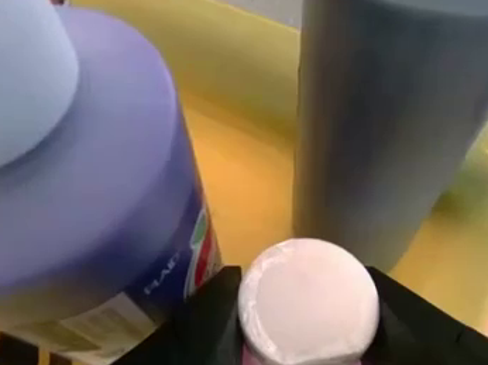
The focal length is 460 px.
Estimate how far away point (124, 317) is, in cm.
7.6
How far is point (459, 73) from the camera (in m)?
0.08
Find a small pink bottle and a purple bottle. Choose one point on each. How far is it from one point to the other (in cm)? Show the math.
Small pink bottle: at (305, 327), depth ≈ 8.3 cm
Purple bottle: at (23, 185), depth ≈ 5.6 cm
Difference across the image ≈ 4.5 cm
Depth difference = 8.3 - 5.6 = 2.7 cm
Distance = √(difference across the image² + depth difference²) = √(4.5² + 2.7²) = 5.2 cm
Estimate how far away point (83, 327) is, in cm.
7.3
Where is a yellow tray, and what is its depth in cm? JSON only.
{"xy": [432, 262], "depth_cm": 19.0}
